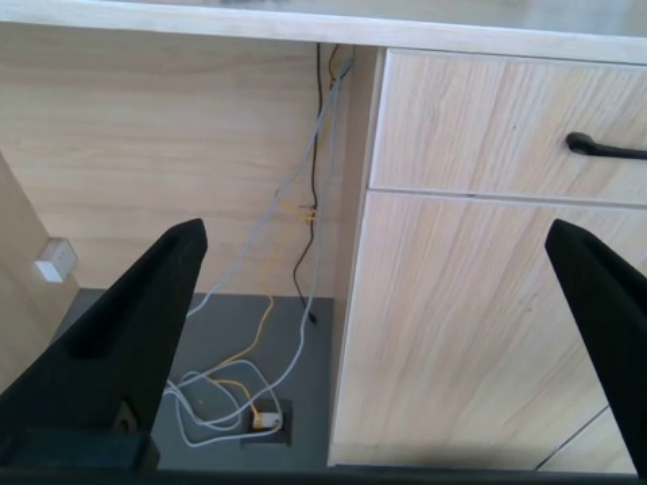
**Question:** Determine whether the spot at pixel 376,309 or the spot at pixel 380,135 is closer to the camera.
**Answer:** The spot at pixel 380,135 is nearer.

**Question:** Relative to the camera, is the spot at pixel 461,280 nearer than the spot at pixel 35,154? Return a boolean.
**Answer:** True

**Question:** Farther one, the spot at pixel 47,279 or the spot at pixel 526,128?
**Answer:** The farther one is the spot at pixel 47,279.

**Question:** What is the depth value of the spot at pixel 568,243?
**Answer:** Depth: 12cm.

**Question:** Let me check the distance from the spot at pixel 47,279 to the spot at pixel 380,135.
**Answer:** 111cm or so.

